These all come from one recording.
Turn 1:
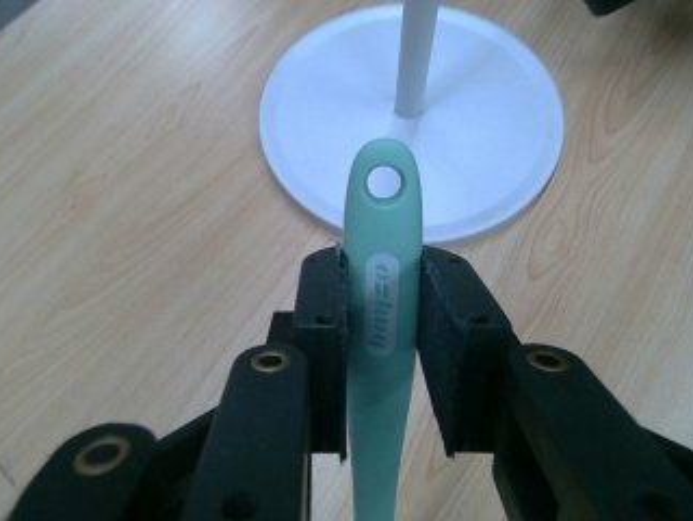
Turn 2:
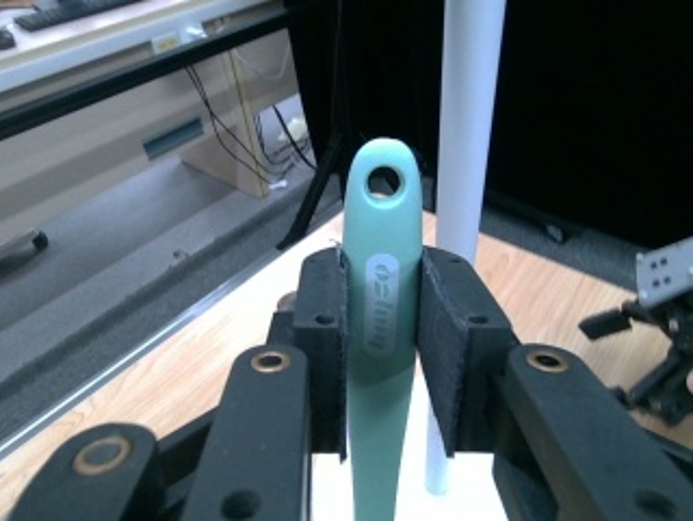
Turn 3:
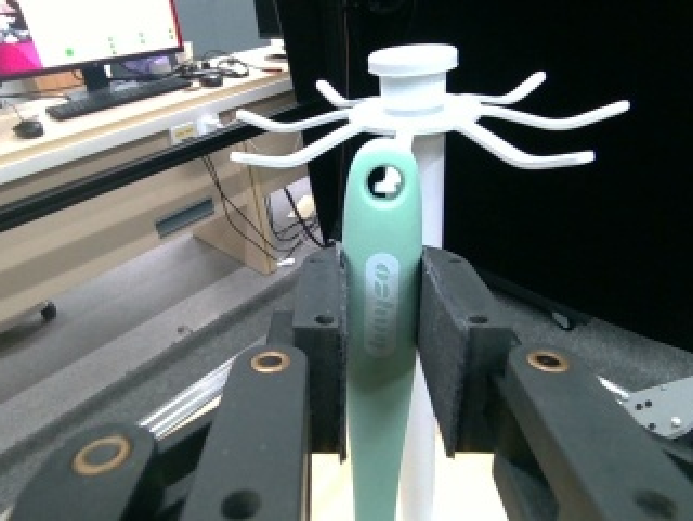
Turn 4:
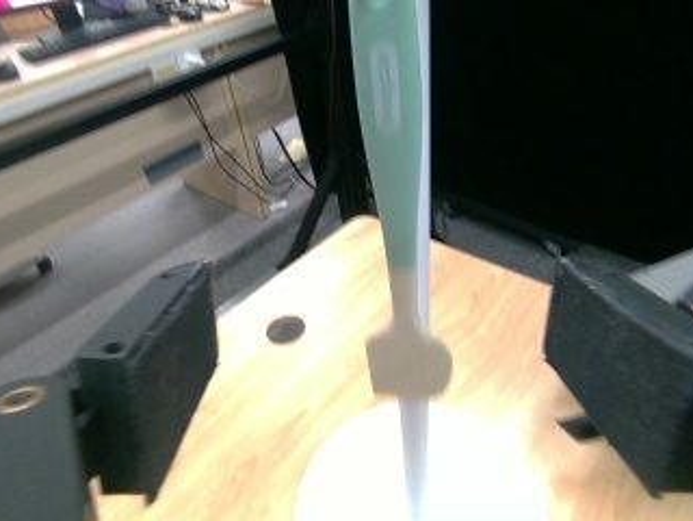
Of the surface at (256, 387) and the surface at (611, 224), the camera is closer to the surface at (256, 387).
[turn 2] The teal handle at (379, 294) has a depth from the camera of 11 cm.
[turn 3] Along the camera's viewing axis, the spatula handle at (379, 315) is 12 cm out.
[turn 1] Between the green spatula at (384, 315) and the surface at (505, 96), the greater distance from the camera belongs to the surface at (505, 96).
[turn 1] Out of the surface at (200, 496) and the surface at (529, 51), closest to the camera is the surface at (200, 496).
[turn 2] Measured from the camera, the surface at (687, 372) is 36 cm away.
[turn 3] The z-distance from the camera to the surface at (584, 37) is 111 cm.
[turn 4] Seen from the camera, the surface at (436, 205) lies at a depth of 186 cm.
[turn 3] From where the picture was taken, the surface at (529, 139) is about 136 cm away.
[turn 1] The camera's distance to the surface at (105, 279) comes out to 29 cm.
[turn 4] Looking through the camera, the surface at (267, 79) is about 176 cm away.
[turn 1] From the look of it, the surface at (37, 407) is 26 cm from the camera.
